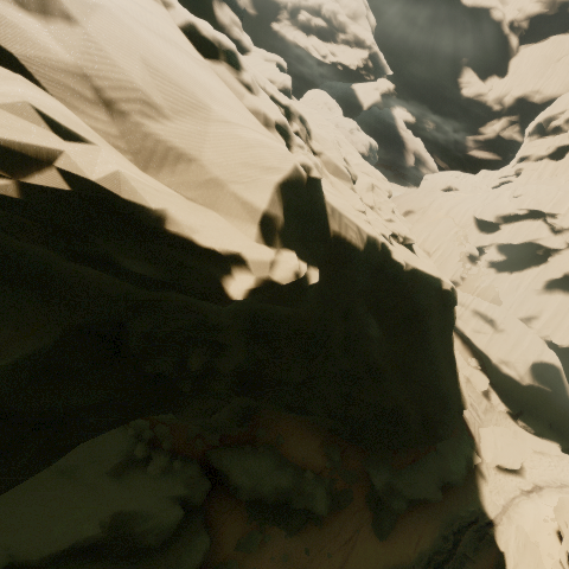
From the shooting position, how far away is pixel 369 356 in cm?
1541

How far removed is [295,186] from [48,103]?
16.8ft

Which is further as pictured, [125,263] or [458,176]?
[458,176]

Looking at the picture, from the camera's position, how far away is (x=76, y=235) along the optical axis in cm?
524

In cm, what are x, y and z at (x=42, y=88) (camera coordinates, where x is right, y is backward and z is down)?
(-337, -562, -273)

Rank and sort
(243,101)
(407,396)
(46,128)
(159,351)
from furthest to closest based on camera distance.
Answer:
(407,396)
(243,101)
(159,351)
(46,128)

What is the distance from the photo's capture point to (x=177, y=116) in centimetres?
723

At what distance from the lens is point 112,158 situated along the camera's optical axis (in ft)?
18.2

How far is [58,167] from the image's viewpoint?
16.0ft

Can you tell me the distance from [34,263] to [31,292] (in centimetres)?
45

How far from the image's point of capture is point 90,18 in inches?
263

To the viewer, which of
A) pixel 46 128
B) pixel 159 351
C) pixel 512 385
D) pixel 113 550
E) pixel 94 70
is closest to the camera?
pixel 46 128

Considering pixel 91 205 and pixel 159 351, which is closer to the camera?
pixel 91 205

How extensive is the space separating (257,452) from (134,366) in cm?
1174

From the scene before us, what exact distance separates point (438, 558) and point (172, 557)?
12921 millimetres

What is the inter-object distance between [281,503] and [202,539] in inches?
139

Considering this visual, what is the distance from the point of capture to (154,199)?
5537 mm

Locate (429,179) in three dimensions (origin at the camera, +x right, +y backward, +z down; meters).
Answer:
(22.23, -56.88, -15.85)

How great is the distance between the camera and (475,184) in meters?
53.6

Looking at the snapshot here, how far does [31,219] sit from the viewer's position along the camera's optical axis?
4.68 m

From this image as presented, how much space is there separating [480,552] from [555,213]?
29223mm

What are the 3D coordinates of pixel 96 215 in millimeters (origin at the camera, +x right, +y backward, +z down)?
(-2524, -5339, -928)

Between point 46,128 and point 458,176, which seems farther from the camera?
point 458,176
